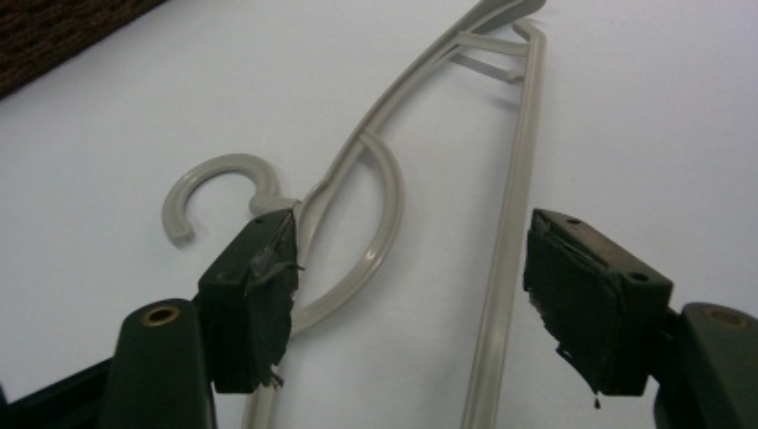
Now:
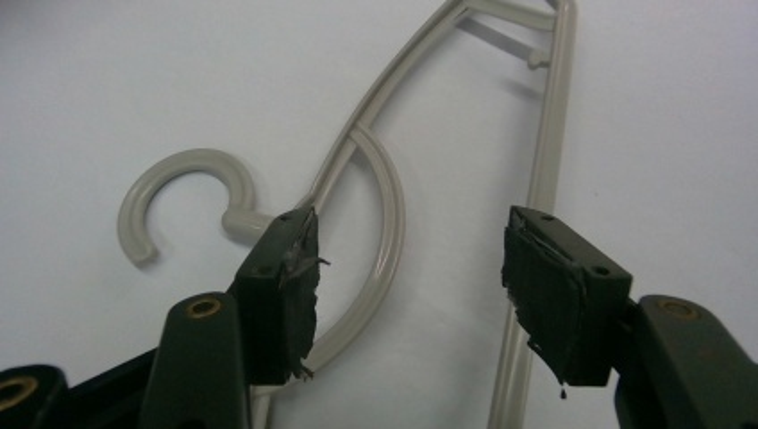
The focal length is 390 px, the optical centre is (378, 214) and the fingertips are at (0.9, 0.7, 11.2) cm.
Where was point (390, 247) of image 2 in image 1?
[387, 229]
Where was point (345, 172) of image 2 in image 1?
[354, 167]
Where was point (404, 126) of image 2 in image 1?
[405, 134]
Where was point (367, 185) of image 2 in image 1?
[372, 177]
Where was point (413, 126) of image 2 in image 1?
[412, 131]
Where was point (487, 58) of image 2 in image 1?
[474, 82]
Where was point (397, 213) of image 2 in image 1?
[397, 199]
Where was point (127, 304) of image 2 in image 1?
[164, 276]
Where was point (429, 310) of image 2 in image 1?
[427, 275]
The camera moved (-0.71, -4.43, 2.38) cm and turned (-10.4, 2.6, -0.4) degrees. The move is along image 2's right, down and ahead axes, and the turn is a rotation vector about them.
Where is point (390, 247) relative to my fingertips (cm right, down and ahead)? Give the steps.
Match in image 1: (387, 229)
Lens distortion: small
Corrected for the turn = (387, 229) rotated by (10.4, -2.6, 0.4) degrees = (369, 158)
Shift in y = 158 - 247 = -89 px
Pixels from centre = 158 - 214 = -56 px
Depth = (focal length × move down - pixels from centre × move ahead) / shift = (390 × (-4.43) - (-56) × 2.38) / (-89) = (-1727.7 - (-133.28)) / (-89) = -1594.42 / (-89) = 17.9 cm
Right of the camera = (x - centre x) × depth / focal length = (390 - 378) × 17.9 / 390 = 0.6 cm
Down from the camera = (y - centre y) × depth / focal length = (247 - 214) × 17.9 / 390 = 1.5 cm
From the fingertips = (right, down, depth) - fingertips = (0.6, 1.5, 17.9) - (0.9, 0.7, 11.2) = (-0.3, 0.8, 6.7) cm
Would the fingertips close on that exact spot? no
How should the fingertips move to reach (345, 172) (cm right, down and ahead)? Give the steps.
Match in image 1: (354, 167)
Lens distortion: small
Corrected for the turn = (354, 167) rotated by (10.4, -2.6, 0.4) degrees = (335, 92)
Shift in y = 92 - 172 = -80 px
Pixels from centre = 92 - 214 = -122 px
Depth = (focal length × move down - pixels from centre × move ahead) / shift = (390 × (-4.43) - (-122) × 2.38) / (-80) = (-1727.7 - (-290.36)) / (-80) = -1437.34 / (-80) = 18.0 cm
Right of the camera = (x - centre x) × depth / focal length = (345 - 378) × 18.0 / 390 = -1.5 cm
Down from the camera = (y - centre y) × depth / focal length = (172 - 214) × 18.0 / 390 = -1.9 cm
From the fingertips = (right, down, depth) - fingertips = (-1.5, -1.9, 18.0) - (0.9, 0.7, 11.2) = (-2.4, -2.6, 6.8) cm
Would the fingertips close on that exact spot? no
